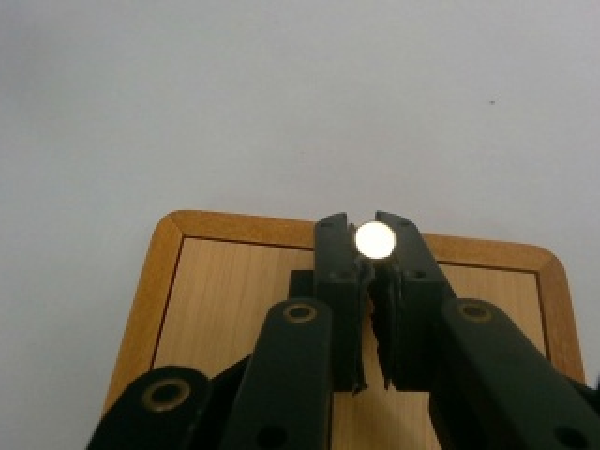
- is the spot at [327, 180] closer than 20 cm to the camera
- Yes.
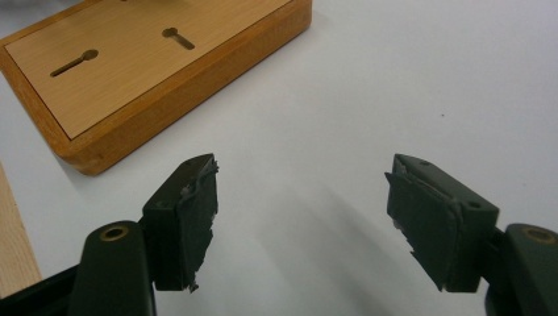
- is the spot at [309, 303] closer than 20 cm to the camera
- Yes.
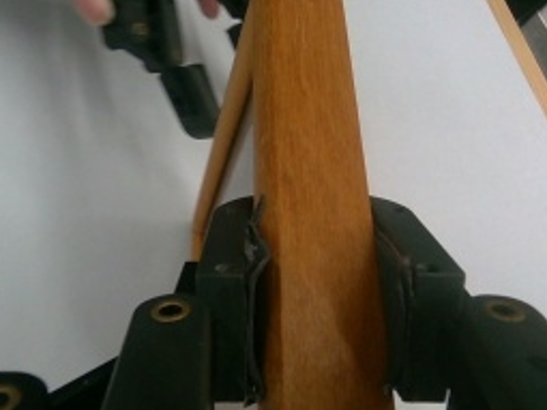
- is the spot at [438, 106] closer than 65 cm to the camera
- Yes.
